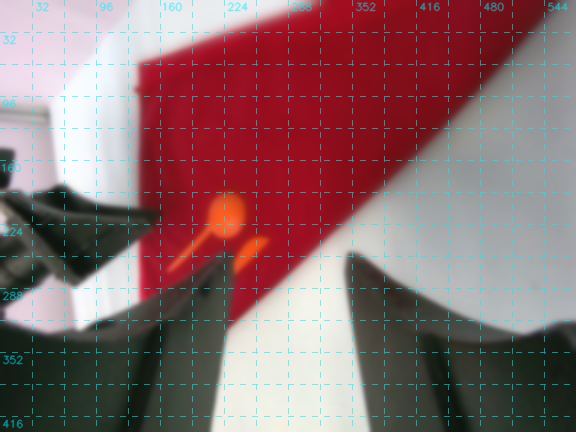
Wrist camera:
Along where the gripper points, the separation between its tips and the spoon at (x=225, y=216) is 0.121 m.
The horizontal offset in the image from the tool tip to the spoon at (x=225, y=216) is 0.059 m left.
